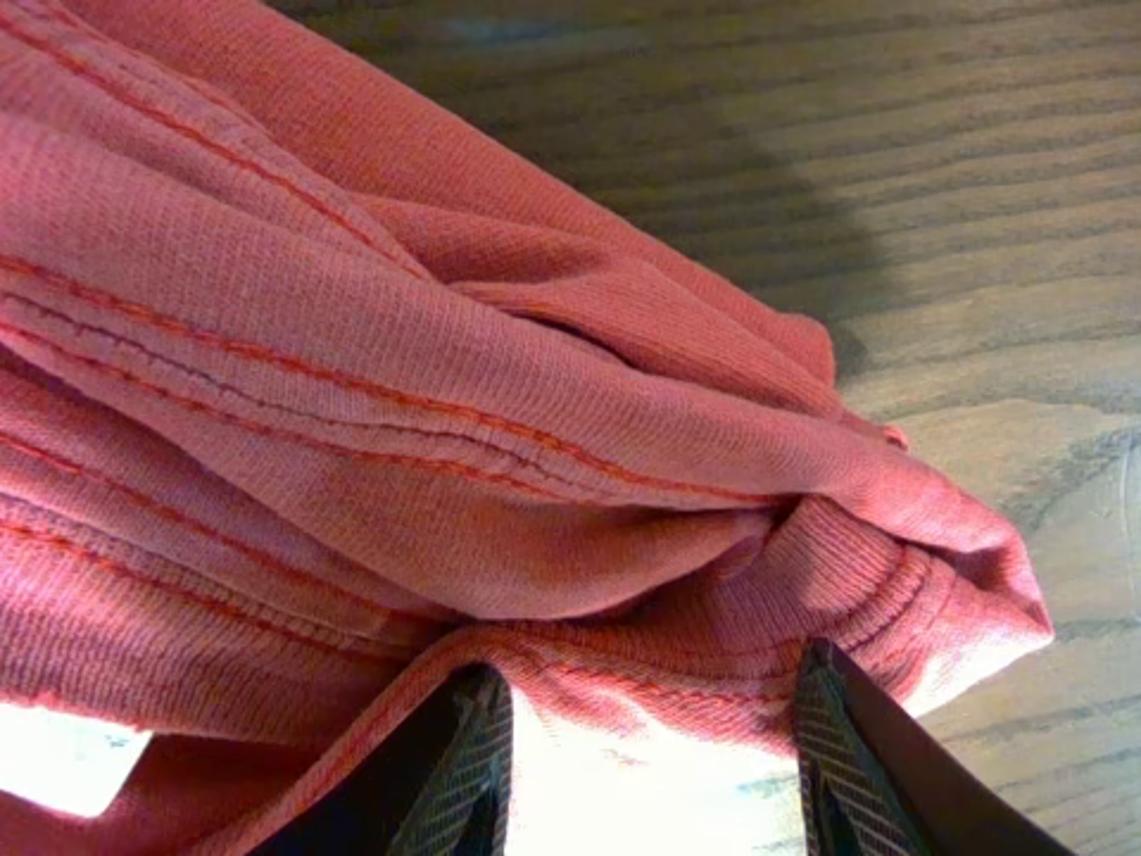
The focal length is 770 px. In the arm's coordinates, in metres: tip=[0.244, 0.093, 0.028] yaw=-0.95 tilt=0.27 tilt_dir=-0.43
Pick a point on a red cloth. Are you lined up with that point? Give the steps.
Red cloth: pixel (352, 429)
Spot straight below the gripper: (637, 681)
Error right in the image: about -0.032 m
Error up in the image: about 0.035 m
Image right, in the arm's axes = (cos(yaw), sin(yaw)) = (cos(-0.95), sin(-0.95)) = (0.582, -0.813)
Image up, in the arm's axes = (-sin(yaw), cos(yaw)) = (0.813, 0.582)
Move = error right * image right + error up * image up = -0.032 * (0.582, -0.813) + 0.035 * (0.813, 0.582) = (0.010, 0.046) m
New position = tip + move = (0.244, 0.093) + (0.010, 0.046) = (0.254, 0.139) m
Length of the move = sqrt(0.010^2 + 0.046^2) = 0.047 m
Lined up (within 0.02 m)? 0.047 >= 0.02, so no
